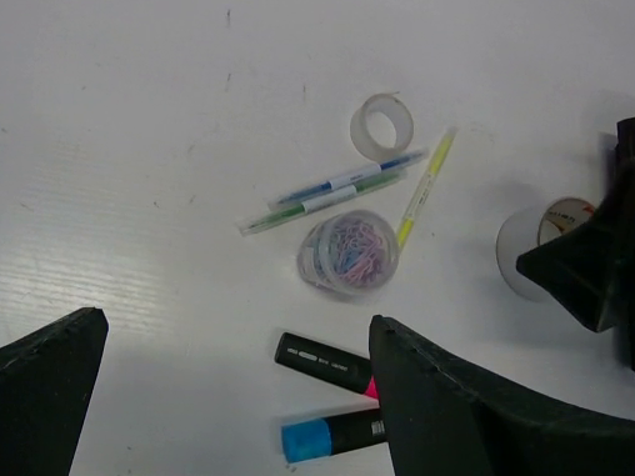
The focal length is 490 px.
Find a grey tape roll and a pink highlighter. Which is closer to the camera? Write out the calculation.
Grey tape roll: pixel (385, 104), depth ≈ 42.1 cm
Pink highlighter: pixel (341, 369), depth ≈ 36.6 cm
Comparison: 36.6 < 42.1
Closer: pink highlighter
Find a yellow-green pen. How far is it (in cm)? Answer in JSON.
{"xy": [424, 188], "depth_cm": 42.1}
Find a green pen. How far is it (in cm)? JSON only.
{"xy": [385, 179], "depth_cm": 41.2}
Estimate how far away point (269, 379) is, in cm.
36.7
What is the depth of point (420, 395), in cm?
10.3
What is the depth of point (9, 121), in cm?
34.7
